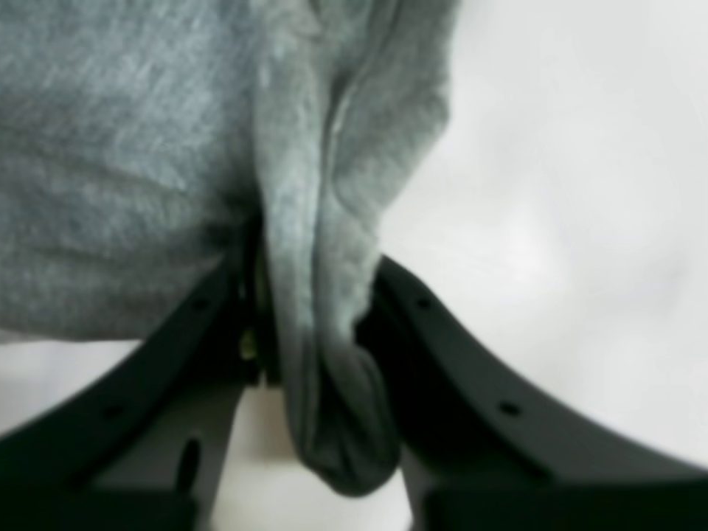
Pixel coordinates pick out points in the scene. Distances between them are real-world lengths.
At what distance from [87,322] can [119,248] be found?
22 mm

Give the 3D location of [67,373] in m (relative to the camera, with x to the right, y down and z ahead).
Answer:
(-0.079, 0.030, 0.103)

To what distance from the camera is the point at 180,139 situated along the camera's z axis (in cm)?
10.2

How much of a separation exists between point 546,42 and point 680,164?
0.049 metres

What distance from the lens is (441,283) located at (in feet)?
0.378

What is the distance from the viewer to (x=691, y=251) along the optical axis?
4.72 inches

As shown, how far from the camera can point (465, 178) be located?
0.365 ft

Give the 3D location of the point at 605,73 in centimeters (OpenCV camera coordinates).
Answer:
(6.5, -5.0, 11.2)

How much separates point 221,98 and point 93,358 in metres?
0.078

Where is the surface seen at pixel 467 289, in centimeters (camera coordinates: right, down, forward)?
(3.1, 0.7, 11.6)

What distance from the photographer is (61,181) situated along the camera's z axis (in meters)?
0.097

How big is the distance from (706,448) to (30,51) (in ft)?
0.709

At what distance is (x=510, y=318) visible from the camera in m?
0.118

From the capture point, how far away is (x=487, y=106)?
110mm

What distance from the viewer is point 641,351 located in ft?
0.403

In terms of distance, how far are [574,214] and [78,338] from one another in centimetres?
13.8

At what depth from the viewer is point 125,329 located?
10.5 cm
